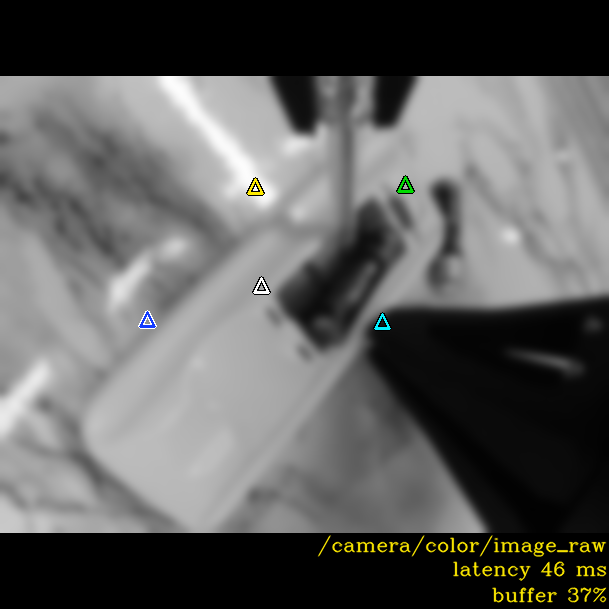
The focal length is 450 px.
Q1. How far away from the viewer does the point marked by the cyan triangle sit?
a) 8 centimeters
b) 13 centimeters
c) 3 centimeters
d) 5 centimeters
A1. b

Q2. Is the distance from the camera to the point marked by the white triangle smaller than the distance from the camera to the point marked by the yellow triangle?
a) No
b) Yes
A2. b

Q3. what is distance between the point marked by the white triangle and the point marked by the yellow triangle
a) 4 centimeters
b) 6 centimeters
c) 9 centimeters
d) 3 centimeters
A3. a

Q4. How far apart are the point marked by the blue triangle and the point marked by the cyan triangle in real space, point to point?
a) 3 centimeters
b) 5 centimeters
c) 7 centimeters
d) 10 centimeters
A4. c

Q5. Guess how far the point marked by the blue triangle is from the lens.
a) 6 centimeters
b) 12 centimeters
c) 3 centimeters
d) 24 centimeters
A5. b

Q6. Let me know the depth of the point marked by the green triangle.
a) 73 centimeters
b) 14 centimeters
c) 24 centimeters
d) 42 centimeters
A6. b

